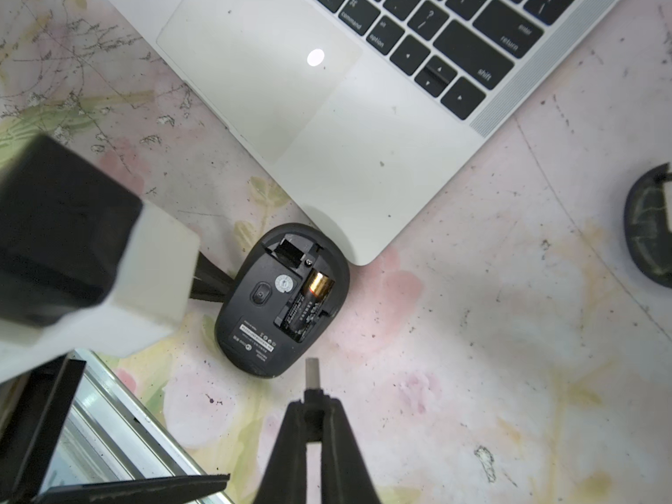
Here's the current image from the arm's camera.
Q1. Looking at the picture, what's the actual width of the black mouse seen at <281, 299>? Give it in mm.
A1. Around 59mm

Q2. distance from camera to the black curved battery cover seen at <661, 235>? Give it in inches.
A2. Around 5.4in

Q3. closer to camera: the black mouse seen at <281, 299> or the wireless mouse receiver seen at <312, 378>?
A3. The wireless mouse receiver

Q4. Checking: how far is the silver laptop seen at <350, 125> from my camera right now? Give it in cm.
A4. Around 17.7cm

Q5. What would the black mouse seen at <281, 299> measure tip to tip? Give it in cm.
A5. Around 9.4cm

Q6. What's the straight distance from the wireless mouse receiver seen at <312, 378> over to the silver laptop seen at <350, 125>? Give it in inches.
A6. Around 5.4in

